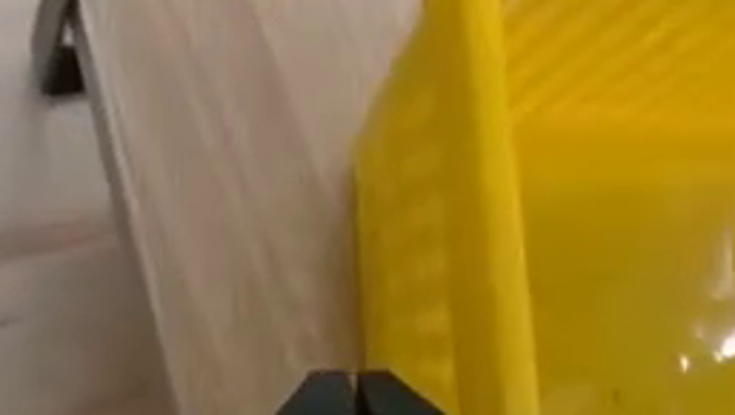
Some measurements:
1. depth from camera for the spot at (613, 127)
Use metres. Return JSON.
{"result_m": 0.189}
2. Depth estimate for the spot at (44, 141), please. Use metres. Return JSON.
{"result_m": 0.191}
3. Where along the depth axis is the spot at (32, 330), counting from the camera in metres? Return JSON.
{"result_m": 0.183}
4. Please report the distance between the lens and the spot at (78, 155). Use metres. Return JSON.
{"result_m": 0.194}
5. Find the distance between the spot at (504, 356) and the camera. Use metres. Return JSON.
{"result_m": 0.114}
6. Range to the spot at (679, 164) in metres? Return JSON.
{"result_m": 0.199}
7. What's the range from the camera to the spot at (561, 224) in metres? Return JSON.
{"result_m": 0.185}
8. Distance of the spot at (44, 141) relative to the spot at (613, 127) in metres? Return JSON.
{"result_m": 0.116}
